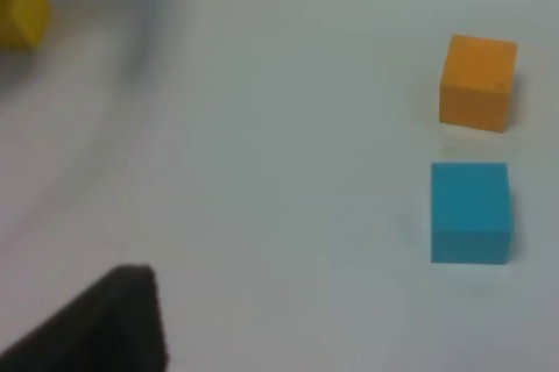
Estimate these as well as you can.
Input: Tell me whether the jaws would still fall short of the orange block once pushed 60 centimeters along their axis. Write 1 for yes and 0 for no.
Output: 0
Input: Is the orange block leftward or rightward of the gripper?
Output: Right.
